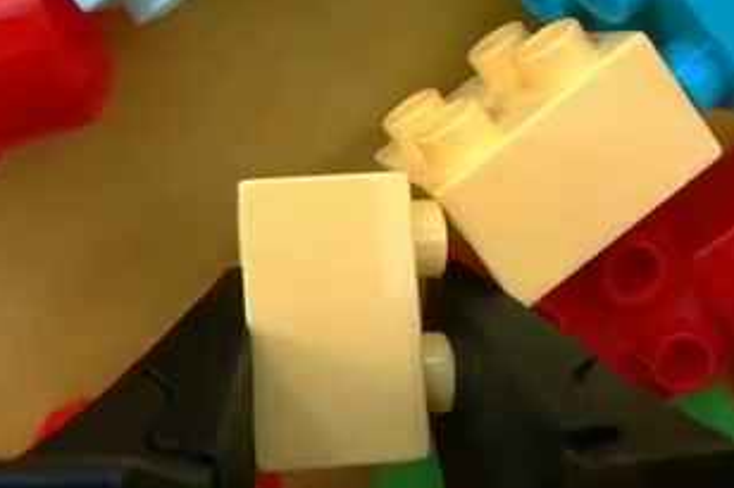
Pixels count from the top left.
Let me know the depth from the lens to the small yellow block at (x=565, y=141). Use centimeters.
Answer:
9.2 cm
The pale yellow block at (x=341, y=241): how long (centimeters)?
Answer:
3.1 cm
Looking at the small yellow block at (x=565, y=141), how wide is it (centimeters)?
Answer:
3.1 cm
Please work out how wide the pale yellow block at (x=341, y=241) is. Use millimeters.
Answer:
19 mm
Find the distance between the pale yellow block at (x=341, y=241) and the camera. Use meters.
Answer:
0.084 m
